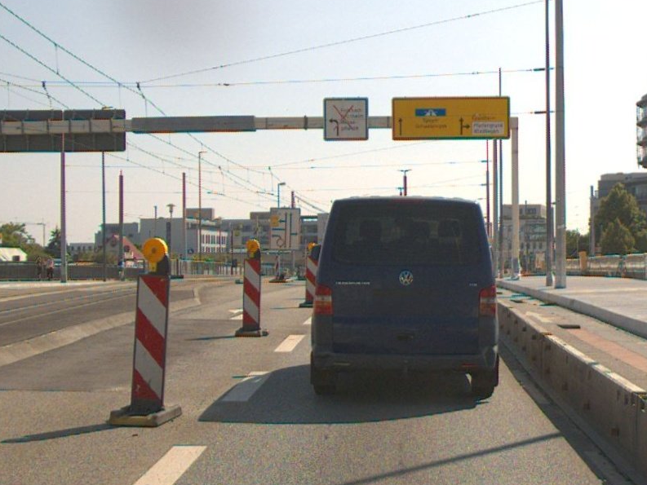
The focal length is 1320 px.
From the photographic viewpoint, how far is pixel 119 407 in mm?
12204

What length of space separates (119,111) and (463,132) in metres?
17.3

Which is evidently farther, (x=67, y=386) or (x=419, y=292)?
(x=67, y=386)

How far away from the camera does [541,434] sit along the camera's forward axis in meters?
10.6

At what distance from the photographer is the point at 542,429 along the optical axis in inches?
423

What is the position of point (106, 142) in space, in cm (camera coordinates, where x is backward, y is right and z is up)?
(-6697, -1087, 482)

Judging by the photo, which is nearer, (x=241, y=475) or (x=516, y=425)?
(x=241, y=475)

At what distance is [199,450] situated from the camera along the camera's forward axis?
9.75 metres

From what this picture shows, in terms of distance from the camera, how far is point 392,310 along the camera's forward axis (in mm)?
12293

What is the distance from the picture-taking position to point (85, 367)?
1589cm

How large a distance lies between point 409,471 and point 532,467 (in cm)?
89

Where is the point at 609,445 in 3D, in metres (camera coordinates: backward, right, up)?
(-9.70, 2.13, -1.44)

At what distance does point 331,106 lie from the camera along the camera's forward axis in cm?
6509

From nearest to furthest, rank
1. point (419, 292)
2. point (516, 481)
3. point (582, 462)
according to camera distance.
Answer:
point (516, 481) → point (582, 462) → point (419, 292)

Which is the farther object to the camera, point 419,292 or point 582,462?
point 419,292

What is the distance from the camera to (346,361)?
12.3m

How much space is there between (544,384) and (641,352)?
5993mm

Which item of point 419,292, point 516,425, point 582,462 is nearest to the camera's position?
point 582,462

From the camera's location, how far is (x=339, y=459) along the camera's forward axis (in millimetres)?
9317

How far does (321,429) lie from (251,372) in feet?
15.4

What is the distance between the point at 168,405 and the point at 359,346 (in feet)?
6.05

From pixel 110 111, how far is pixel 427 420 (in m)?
57.3

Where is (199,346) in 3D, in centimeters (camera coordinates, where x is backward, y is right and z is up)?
(-1895, -176, -142)
